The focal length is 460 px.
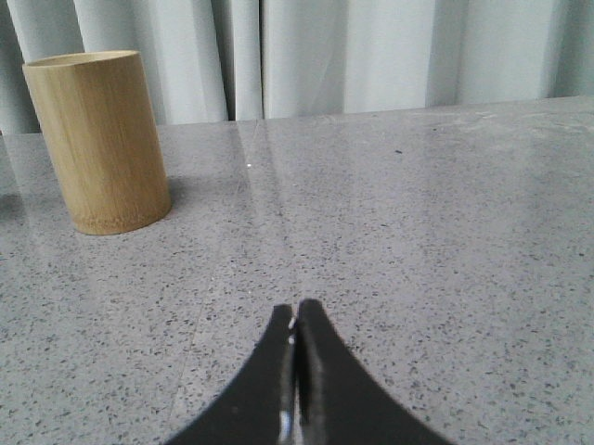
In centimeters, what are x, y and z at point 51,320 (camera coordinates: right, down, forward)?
(-13.9, 6.2, 26.5)

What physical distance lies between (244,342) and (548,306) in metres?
0.163

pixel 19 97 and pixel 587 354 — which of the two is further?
pixel 19 97

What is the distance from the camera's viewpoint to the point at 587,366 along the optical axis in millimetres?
207

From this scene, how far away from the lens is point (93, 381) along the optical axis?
0.220 meters

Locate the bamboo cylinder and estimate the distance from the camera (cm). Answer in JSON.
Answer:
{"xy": [97, 139], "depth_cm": 32.4}

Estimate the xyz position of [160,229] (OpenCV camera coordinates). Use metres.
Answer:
(-0.106, 0.014, 0.361)

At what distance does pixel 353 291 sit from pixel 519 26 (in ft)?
1.788

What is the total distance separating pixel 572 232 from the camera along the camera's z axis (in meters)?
0.315

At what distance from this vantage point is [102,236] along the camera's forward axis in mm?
356

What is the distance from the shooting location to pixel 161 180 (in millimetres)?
374

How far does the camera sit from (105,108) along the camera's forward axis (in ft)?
1.046

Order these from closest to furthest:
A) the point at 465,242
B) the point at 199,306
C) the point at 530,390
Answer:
the point at 530,390 < the point at 199,306 < the point at 465,242

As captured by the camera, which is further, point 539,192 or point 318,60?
point 318,60

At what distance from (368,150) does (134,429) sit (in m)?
0.380

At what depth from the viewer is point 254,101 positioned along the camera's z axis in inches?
26.04

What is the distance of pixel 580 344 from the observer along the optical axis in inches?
8.66

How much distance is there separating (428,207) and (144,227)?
0.747 feet
